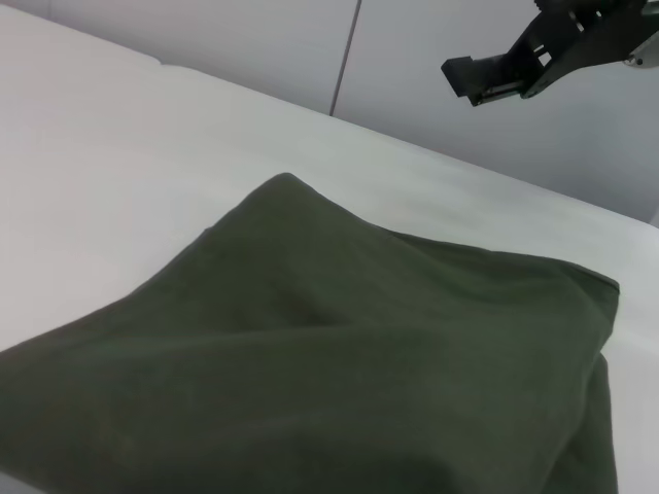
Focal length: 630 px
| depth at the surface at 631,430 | 0.338 metres |
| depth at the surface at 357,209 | 0.508 metres |
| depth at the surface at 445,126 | 0.743 metres |
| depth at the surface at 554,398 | 0.334 metres |
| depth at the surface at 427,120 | 0.745 metres |
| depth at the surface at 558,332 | 0.390 metres |
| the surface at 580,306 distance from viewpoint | 0.427 metres |
